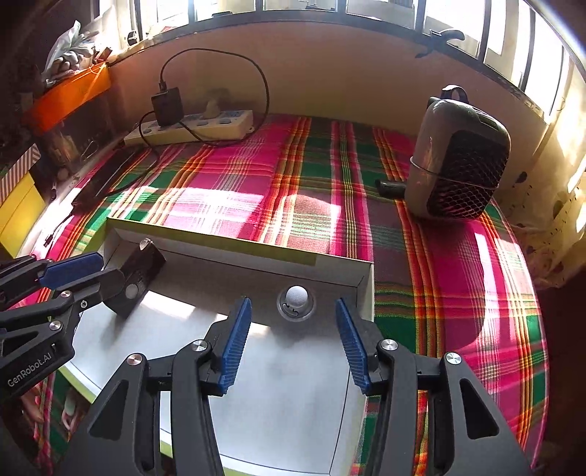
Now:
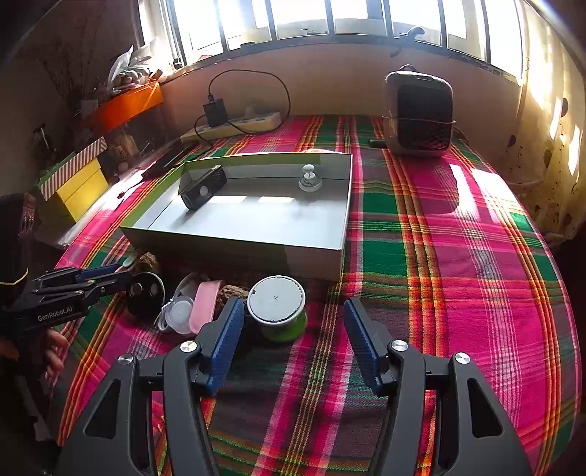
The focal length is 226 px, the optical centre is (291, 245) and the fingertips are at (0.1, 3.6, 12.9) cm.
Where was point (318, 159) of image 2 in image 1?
[312, 259]
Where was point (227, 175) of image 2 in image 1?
[166, 252]
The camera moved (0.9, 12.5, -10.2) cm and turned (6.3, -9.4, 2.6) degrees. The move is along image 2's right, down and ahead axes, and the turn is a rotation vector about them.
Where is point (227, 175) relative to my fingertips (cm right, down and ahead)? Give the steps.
Same point in image 1: (166, 252)
Lens distortion: significant, but it mostly cancels in the depth
With the camera's turn undone = (166, 252) rotated by (-6.3, 9.4, -2.6) degrees = (211, 280)
Shift in y = 280 - 175 = 105 px
Pixels from centre = 280 - 245 = 35 px
Depth = (focal length × move down - pixels from centre × move ahead) / shift = (226 × 12.5 - 35 × (-10.2)) / 105 = (2825 - (-357)) / 105 = 3182 / 105 = 30.3 cm
Right of the camera ≈ -9.0 cm
Down from the camera ≈ -10.0 cm
From the fingertips = (right, down, depth) - fingertips = (-9.0, -10.0, 30.3) - (0.1, 3.6, 12.9) = (-9.1, -13.6, 17.4) cm
Between the fingers? no
